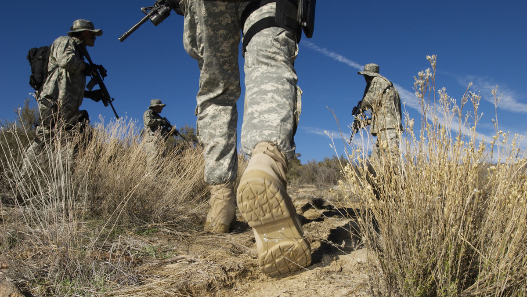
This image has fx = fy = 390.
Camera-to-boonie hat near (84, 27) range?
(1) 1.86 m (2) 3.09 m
2
